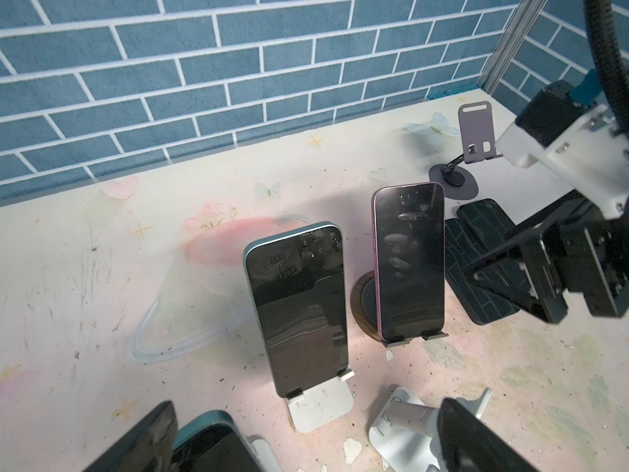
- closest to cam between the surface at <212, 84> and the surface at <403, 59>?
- the surface at <212, 84>
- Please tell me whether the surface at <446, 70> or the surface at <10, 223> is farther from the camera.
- the surface at <446, 70>
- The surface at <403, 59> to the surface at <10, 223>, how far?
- 69 cm
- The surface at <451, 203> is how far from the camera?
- 45 cm
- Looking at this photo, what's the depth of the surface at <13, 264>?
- 32 cm
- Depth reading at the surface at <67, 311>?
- 30 cm
